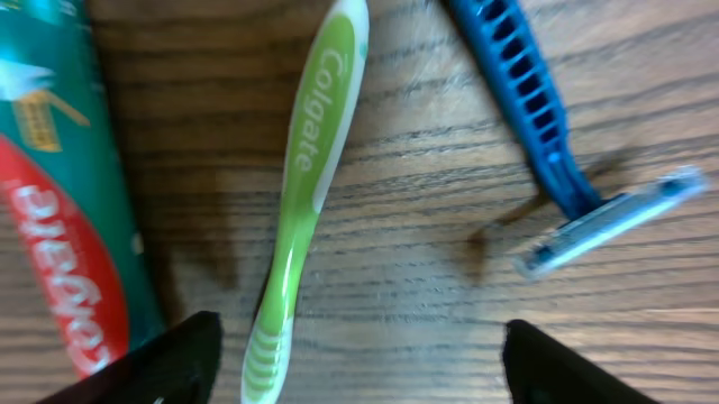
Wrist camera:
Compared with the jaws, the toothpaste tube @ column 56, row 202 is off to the left.
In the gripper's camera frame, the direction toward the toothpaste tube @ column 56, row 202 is up.
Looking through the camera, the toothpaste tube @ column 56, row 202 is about 8 cm away.
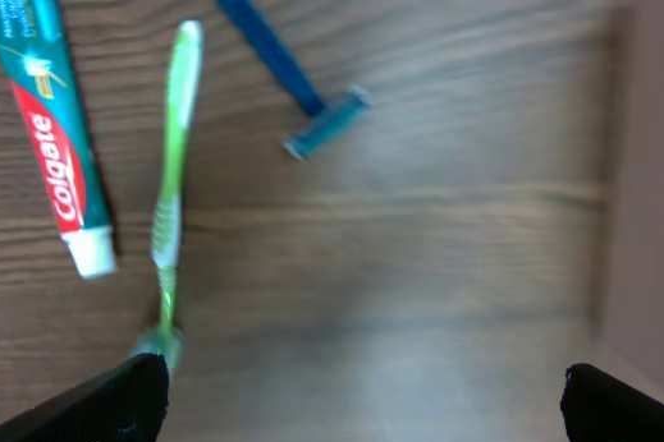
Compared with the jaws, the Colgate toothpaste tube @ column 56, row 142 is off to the left.
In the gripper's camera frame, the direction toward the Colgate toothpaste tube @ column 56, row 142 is up.
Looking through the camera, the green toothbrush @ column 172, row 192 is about 20 cm away.
